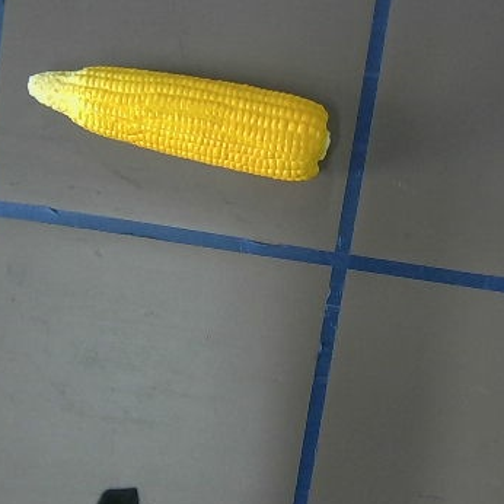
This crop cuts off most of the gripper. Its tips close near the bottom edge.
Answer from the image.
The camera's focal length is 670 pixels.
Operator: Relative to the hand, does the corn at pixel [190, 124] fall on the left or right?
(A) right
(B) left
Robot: B
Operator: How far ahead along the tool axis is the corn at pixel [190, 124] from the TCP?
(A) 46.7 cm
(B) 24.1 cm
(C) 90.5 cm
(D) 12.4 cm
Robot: B
